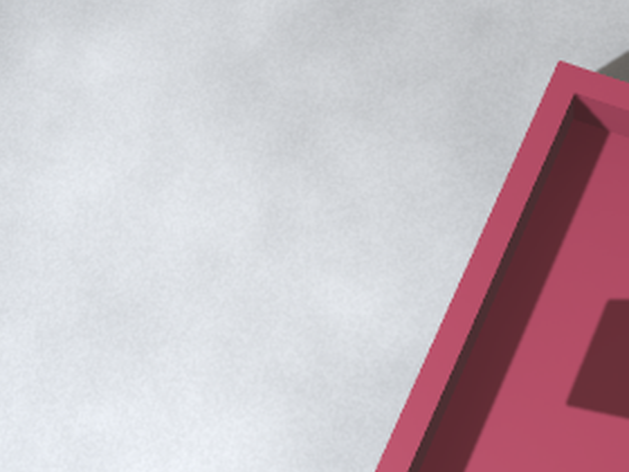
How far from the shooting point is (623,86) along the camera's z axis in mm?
170

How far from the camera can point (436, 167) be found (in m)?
0.190

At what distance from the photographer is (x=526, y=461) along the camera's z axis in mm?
169

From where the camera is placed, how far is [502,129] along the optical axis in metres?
0.189

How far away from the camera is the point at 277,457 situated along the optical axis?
0.182 m

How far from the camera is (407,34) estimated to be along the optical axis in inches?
7.85

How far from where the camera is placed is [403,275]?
186 mm
